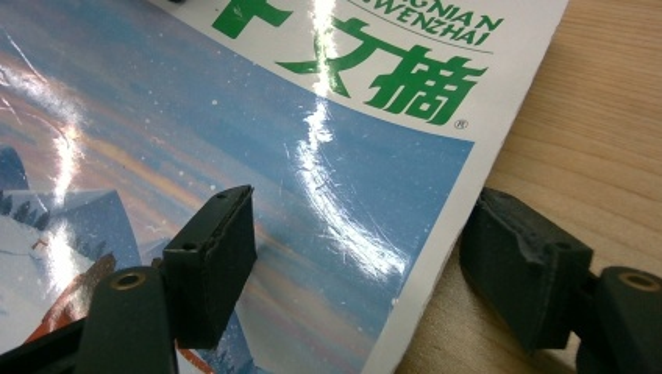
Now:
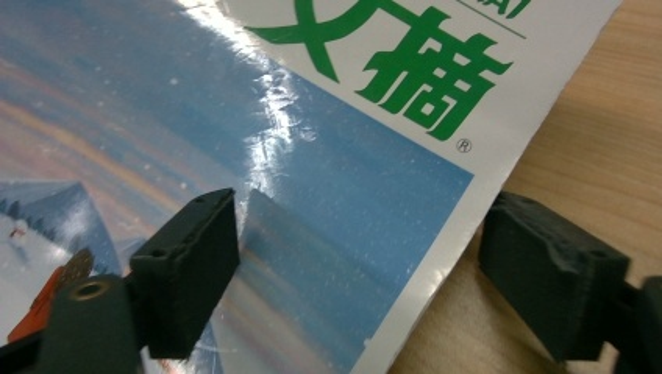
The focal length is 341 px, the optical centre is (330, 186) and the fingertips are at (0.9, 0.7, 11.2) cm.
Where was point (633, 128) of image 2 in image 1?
[585, 90]
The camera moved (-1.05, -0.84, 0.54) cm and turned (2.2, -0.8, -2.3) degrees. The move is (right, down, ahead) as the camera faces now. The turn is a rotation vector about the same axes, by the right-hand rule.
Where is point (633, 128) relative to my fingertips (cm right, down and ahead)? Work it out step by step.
Same point in image 1: (585, 90)
Lens distortion: small
Without the rotation = (585, 90) rotated by (-2.2, 0.8, 2.3) degrees = (593, 113)
Disparity in x = 593 - 633 = -40 px
Pixels from centre = 593 - 330 = 263 px
Depth = (focal length × move right - pixels from centre × move ahead) / disparity = (341 × (-1.05) - 263 × 0.54) / (-40) = (-358.05 - 142.02) / (-40) = -500.07 / (-40) = 12.5 cm
Right of the camera = (x - centre x) × depth / focal length = (633 - 330) × 12.5 / 341 = 11.1 cm
Down from the camera = (y - centre y) × depth / focal length = (128 - 186) × 12.5 / 341 = -2.1 cm
From the fingertips = (right, down, depth) - fingertips = (11.1, -2.1, 12.5) - (0.9, 0.7, 11.2) = (10.2, -2.8, 1.3) cm
If I closed now, would that point be between the fingertips? no
